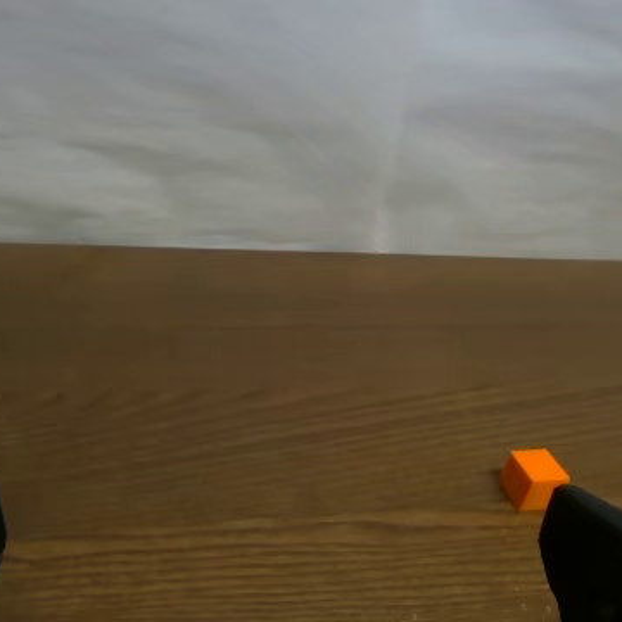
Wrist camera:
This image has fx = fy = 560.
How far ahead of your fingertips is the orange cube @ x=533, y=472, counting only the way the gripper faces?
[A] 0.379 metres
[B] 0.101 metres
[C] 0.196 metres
[C] 0.196 metres
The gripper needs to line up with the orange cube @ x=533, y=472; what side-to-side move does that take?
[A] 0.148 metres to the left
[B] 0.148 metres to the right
[B] 0.148 metres to the right
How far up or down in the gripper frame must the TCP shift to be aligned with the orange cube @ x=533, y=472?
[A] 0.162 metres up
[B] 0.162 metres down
[B] 0.162 metres down
